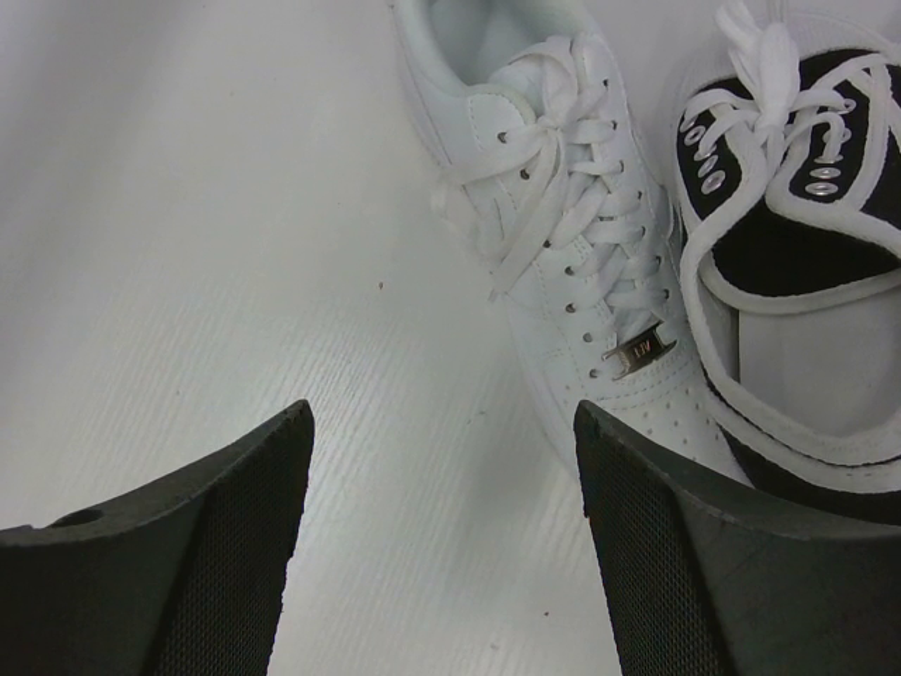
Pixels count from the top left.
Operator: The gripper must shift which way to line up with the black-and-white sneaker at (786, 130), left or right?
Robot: Right.
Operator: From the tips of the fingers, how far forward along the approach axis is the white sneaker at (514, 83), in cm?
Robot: 10.5 centimeters.
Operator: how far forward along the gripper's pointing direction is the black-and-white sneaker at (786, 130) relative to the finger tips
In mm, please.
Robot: 118 millimeters.
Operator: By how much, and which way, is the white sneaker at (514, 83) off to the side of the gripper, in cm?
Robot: Right by 2.5 centimeters.
